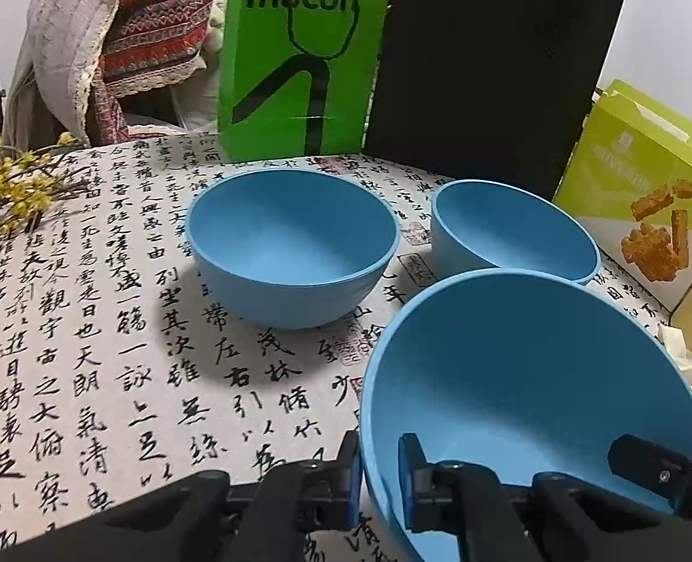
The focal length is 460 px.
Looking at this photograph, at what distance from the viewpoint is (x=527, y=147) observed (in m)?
0.53

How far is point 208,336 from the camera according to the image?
321 mm

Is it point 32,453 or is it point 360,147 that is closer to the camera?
point 32,453

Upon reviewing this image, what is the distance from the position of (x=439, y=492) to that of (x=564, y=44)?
0.52 metres

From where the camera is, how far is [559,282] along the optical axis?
0.622 ft

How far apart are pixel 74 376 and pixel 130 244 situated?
0.15 meters

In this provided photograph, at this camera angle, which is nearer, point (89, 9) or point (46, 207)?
point (46, 207)

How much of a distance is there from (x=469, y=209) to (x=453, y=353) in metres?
0.25

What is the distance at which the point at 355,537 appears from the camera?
0.728 feet

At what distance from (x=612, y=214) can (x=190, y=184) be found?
488mm

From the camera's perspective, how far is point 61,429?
0.796 feet

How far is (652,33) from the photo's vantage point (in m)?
1.86

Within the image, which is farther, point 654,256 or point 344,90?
point 344,90

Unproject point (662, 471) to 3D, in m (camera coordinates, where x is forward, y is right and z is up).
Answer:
(0.136, 0.122, -0.071)

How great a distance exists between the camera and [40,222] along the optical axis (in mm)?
405

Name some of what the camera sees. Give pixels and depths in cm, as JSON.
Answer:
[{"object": "calligraphy tablecloth", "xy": [48, 351], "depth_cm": 28.7}, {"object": "green bag", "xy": [304, 43], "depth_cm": 47.0}, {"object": "large blue bowl", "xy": [535, 388], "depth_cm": 20.7}]

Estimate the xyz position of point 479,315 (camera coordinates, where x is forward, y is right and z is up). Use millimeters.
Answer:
(196, 58, -15)

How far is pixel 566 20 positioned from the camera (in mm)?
420
